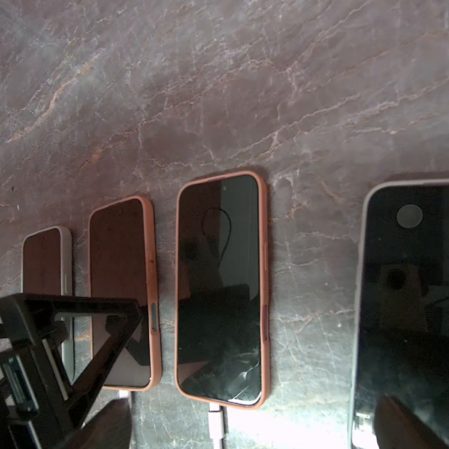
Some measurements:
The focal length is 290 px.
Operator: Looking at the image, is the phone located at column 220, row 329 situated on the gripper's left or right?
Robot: left
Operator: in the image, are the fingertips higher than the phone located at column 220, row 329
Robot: no
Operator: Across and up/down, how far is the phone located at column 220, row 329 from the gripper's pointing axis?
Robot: 2.1 cm left and 5.0 cm down
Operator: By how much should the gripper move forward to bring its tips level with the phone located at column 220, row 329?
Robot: about 10.0 cm
